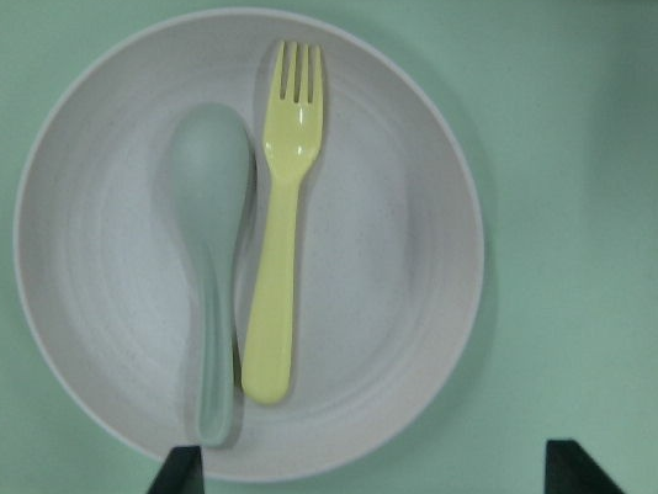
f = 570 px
What's the as-the-crow-flies distance from pixel (8, 297) to the plate located at (387, 263), in cm?
approx 18.4cm

How far back from the lens is the plate located at (387, 263), in cm?
Maybe 26.6cm.

Depth estimate for pixel (235, 302), please. Answer in cm.
The depth is 27.0cm.

What's the z-distance of pixel (8, 297) from the camera, in cm?
Roughly 27.6cm.

Camera distance of pixel (598, 408), in cm?
27.4cm from the camera.

Estimate how far pixel (471, 451) lies from pixel (235, 302) in the physical scene. Answer in cm.
Close to 13.6cm.

